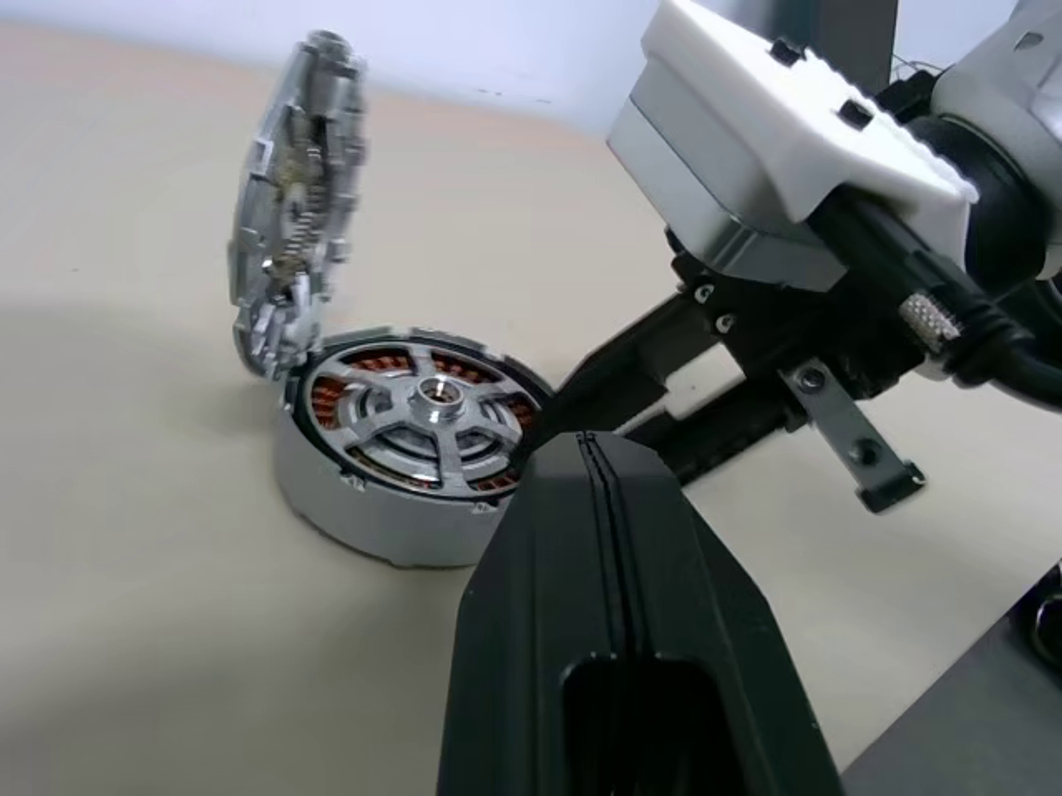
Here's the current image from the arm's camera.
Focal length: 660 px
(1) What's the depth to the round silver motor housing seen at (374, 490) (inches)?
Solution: ~6.7 in
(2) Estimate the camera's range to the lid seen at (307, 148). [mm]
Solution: ~158 mm
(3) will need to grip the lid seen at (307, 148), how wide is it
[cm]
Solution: ~2.9 cm
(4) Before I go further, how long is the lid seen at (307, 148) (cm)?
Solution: ~9.4 cm
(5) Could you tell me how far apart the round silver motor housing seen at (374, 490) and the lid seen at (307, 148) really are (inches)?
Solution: ~3.4 in
